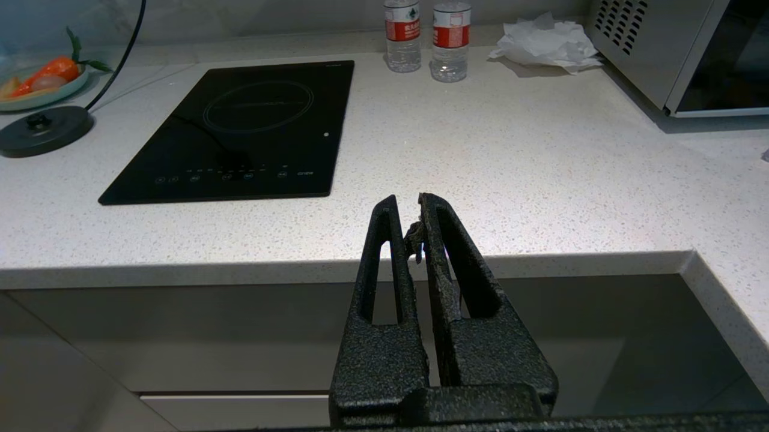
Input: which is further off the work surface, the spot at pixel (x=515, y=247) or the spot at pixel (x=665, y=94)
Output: Of the spot at pixel (x=515, y=247) and the spot at pixel (x=665, y=94), the spot at pixel (x=665, y=94) is higher.
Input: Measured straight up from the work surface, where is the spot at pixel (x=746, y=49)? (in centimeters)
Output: Relative to the work surface, the height of the spot at pixel (x=746, y=49) is 11.6 cm.
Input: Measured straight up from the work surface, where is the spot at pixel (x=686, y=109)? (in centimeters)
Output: The spot at pixel (x=686, y=109) is 3.9 cm above the work surface.
